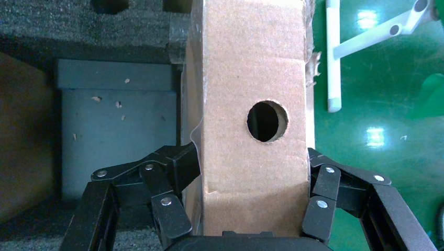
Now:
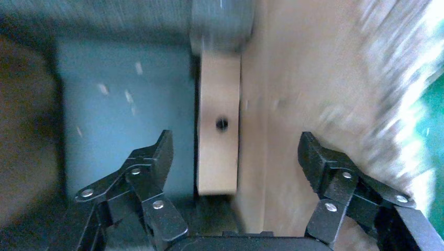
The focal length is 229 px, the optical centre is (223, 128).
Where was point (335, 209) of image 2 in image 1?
on the gripper
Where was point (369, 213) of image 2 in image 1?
on the gripper
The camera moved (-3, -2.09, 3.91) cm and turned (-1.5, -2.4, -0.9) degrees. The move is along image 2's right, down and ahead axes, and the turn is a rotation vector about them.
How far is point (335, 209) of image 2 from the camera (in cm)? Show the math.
Match in image 1: it moves with the camera, so can't triangulate
Estimated depth ~ 8.5 cm
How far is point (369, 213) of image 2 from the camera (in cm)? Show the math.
Match in image 1: it moves with the camera, so can't triangulate
Estimated depth ~ 9.8 cm
